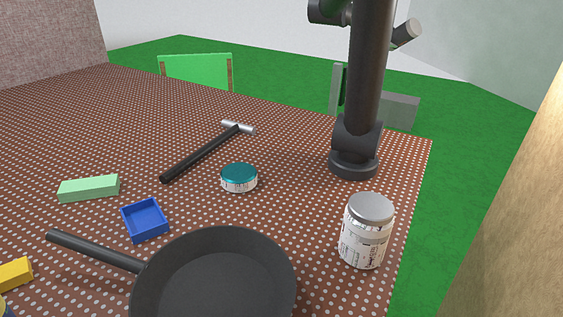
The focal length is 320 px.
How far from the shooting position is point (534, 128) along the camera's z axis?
0.804 meters

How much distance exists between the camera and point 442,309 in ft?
3.955

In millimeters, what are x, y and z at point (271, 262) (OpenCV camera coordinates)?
(-16, 176, 539)

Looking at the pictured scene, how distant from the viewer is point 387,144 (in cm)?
93.2

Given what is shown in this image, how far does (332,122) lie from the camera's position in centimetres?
104.9

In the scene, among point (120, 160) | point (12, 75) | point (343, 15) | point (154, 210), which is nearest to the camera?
point (154, 210)

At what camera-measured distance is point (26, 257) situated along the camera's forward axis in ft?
1.734

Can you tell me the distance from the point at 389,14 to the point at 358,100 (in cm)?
17.5

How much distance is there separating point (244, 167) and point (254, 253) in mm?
239

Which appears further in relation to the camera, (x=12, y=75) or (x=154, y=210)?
(x=12, y=75)

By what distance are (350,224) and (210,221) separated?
11.27 inches

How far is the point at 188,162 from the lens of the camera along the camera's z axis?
0.784 metres

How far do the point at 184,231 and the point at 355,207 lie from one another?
331mm

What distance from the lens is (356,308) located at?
49.3cm

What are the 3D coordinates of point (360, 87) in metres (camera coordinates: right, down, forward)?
(0.157, -0.142, 0.632)

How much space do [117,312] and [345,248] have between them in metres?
0.371

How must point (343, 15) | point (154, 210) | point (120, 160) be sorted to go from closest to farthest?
point (154, 210)
point (120, 160)
point (343, 15)

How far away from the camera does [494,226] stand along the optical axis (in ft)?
2.899

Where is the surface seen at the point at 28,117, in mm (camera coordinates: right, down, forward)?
(-802, -131, 1009)

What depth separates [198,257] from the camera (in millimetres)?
560

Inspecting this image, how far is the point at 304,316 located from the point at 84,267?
378mm

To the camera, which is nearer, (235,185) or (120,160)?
(235,185)
